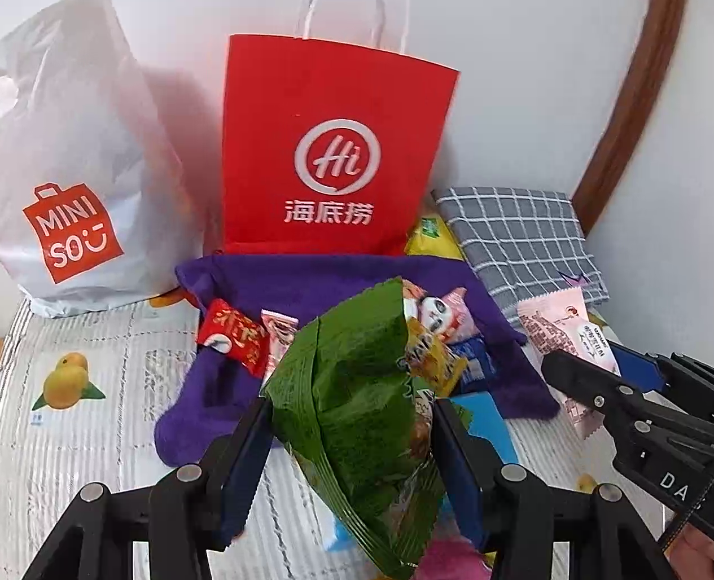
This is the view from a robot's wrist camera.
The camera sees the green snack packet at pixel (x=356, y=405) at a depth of 9.6 cm.
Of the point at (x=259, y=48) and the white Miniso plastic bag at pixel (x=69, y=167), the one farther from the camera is the point at (x=259, y=48).
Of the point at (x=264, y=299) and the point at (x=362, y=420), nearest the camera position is the point at (x=362, y=420).
